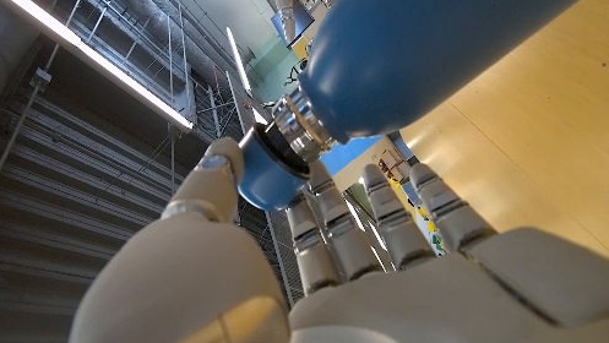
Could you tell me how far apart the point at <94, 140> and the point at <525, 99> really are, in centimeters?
Somewhere around 389.3 cm.
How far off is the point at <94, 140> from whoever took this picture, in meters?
It's about 3.148 m away.
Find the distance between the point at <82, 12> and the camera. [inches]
About 146.6 in.
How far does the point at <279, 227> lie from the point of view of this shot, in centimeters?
382.9 cm, roughly.
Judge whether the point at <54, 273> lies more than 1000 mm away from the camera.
Yes.
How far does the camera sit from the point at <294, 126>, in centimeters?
Looks like 12.3 cm.
